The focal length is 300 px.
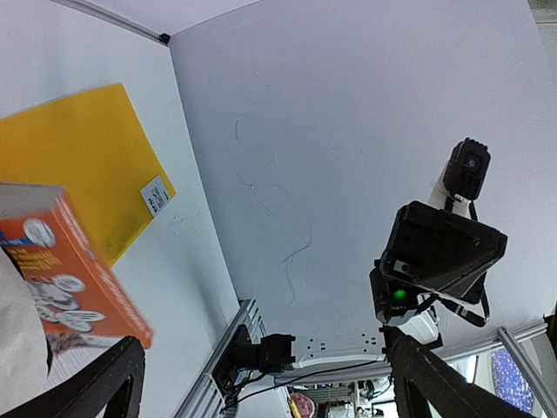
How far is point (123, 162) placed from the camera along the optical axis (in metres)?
0.443

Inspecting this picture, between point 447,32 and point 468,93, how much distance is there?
6.11 inches

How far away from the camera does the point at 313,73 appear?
2.079 feet

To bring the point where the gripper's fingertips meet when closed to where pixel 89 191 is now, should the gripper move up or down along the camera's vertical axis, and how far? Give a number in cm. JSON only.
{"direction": "up", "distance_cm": 6.9}

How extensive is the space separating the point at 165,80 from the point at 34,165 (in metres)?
0.421

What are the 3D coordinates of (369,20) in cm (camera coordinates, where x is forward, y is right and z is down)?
(57.5, 22.9, -42.7)

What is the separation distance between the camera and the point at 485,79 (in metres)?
0.537

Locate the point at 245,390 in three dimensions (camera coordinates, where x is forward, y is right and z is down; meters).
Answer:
(0.621, -0.061, 0.453)

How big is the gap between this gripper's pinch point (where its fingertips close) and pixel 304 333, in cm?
76.3

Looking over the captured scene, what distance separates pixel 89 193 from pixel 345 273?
60.0 cm

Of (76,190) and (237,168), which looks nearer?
(76,190)

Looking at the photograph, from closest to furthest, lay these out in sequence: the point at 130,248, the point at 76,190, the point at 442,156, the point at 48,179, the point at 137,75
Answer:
the point at 48,179
the point at 76,190
the point at 130,248
the point at 137,75
the point at 442,156

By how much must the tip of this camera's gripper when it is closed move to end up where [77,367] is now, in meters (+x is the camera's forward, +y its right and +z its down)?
(0.175, -0.235, 0.146)

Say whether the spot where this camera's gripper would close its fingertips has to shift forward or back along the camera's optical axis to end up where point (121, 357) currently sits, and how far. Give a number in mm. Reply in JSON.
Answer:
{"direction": "back", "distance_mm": 18}

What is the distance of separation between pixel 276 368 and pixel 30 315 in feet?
1.733

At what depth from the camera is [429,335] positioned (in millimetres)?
429

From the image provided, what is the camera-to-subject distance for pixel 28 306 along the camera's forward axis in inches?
5.41

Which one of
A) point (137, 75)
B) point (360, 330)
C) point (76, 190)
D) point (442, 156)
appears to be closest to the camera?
point (76, 190)

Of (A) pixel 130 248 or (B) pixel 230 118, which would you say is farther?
(B) pixel 230 118

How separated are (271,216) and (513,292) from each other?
2.374 ft

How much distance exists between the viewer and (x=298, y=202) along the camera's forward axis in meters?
0.708

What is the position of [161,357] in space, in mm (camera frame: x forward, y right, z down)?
(422, -181, 254)

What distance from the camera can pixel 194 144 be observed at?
0.728 meters

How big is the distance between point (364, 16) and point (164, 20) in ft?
1.545

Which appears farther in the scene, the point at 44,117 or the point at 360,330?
the point at 360,330

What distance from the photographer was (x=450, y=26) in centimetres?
53.0

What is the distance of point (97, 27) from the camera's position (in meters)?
0.401
